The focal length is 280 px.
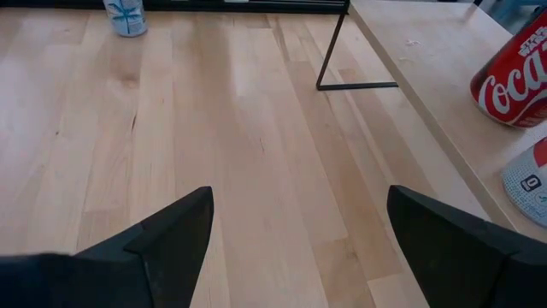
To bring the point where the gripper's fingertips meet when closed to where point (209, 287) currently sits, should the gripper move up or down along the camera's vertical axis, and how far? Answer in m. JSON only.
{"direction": "down", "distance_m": 0.111}

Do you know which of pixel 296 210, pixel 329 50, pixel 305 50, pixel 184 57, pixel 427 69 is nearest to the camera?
pixel 427 69

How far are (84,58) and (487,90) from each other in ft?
1.717

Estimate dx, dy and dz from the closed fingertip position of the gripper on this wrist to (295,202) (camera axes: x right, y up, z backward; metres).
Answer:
(0.017, -0.041, -0.220)

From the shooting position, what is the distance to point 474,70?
28.5cm

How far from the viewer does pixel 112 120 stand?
36.6 centimetres

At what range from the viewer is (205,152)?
0.354 metres

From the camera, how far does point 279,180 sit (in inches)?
13.57

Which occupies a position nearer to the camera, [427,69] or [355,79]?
[427,69]

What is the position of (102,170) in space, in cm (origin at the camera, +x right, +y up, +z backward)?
(-19.9, -2.1, -32.0)

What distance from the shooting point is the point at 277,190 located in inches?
13.21

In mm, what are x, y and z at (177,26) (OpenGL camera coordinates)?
(-177, 235, -511)

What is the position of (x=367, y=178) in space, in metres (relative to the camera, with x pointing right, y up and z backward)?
(0.125, -0.034, -0.364)

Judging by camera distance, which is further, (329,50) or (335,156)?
(329,50)

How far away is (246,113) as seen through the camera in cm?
40.4

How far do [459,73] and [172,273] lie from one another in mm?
319

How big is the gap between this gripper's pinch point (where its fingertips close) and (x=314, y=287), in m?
0.206

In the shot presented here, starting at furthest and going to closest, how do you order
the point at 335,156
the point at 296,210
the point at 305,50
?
the point at 305,50, the point at 335,156, the point at 296,210

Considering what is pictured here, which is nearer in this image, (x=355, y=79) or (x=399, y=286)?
(x=399, y=286)

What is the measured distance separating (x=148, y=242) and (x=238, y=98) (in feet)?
1.219

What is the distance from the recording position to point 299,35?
546 mm

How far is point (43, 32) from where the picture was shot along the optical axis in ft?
1.477

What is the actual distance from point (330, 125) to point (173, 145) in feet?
0.734

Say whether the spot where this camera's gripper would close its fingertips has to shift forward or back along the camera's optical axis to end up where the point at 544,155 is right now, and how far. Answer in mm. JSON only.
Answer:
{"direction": "forward", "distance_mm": 59}

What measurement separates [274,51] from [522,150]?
15.34 inches

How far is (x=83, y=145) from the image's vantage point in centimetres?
33.6

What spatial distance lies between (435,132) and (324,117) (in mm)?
201
